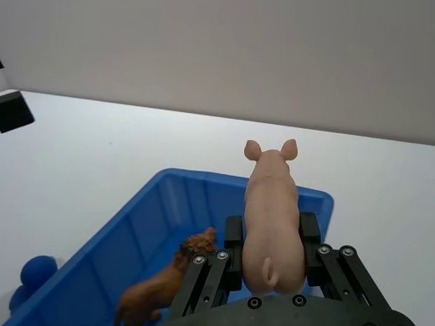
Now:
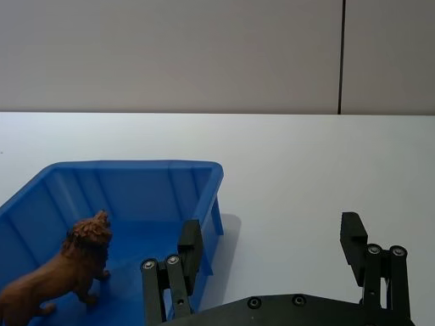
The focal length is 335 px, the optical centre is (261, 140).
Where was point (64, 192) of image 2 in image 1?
[171, 197]
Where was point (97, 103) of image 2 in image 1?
[194, 105]
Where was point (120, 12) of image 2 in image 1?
[230, 22]
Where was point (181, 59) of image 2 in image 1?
[283, 73]
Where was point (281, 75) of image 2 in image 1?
[386, 98]
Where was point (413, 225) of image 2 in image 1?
out of view
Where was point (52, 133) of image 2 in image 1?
[153, 131]
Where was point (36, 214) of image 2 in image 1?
[148, 217]
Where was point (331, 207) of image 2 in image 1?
out of view
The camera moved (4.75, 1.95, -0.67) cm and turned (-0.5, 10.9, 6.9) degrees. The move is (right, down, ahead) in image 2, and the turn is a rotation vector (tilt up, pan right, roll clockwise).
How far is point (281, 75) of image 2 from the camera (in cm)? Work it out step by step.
In image 1: (386, 98)
Lens distortion: small
Corrected for the turn = (386, 98) rotated by (0.5, -10.9, -6.9) degrees = (312, 87)
Disparity in x = 312 − 281 = 31 px
Pixels from centre = 312 − 261 = 51 px
Depth = (focal length × move right − pixels from centre × move ahead) ÷ disparity = (335 × 4.75 − 51 × (-0.67)) ÷ 31 = (1591.25 − (-34.17)) ÷ 31 = 1625.42 ÷ 31 = 52.4 cm
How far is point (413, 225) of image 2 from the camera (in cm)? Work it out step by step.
In image 1: out of view, so can't triangulate
Depth by eye ≈ 32.4 cm
